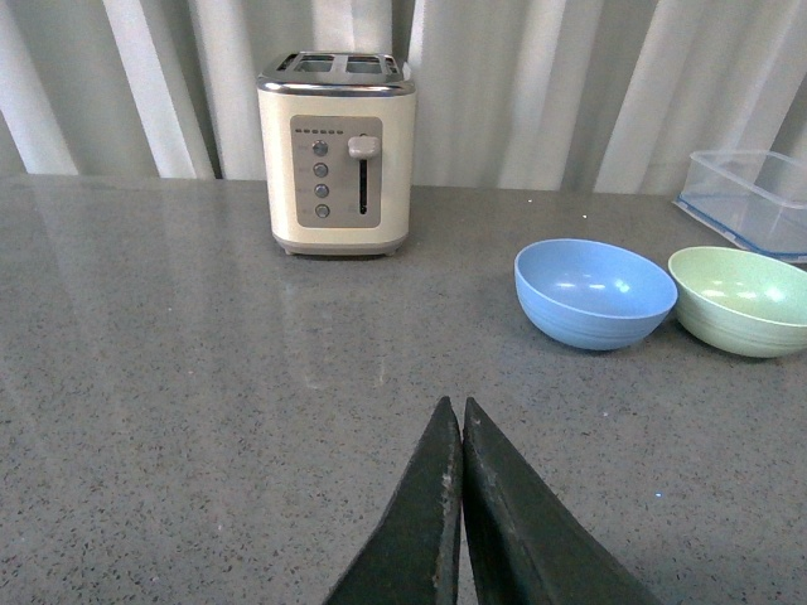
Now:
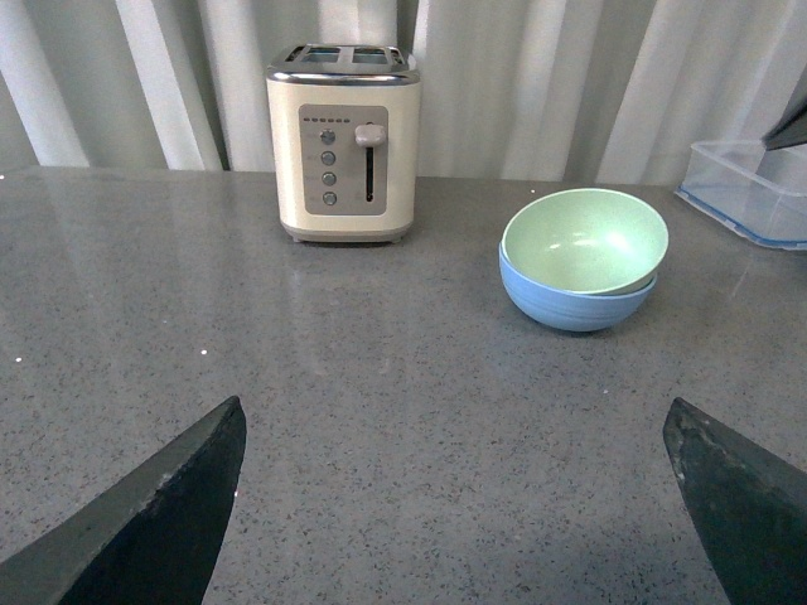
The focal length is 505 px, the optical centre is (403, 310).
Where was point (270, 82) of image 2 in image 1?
[261, 92]
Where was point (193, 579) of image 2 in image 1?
on the gripper
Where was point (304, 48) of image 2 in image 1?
[297, 56]
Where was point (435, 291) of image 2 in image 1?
[430, 307]
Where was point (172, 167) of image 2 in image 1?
[162, 174]
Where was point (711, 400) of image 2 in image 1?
[714, 423]
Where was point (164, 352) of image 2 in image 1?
[149, 372]
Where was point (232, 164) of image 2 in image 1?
[224, 172]
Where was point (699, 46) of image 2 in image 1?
[698, 54]
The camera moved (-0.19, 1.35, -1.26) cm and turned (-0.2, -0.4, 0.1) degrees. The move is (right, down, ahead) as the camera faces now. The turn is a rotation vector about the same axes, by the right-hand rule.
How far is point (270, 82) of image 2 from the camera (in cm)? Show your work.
In image 1: (261, 92)
Lens distortion: small
Without the rotation = (261, 92) rotated by (0.2, 0.4, -0.1) degrees = (264, 91)
Disparity in y = 91 - 82 = 9 px, too small to triangulate
Depth: about 47.0 cm
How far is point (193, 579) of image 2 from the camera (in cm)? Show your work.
In image 1: it moves with the camera, so can't triangulate
Depth: about 8.1 cm
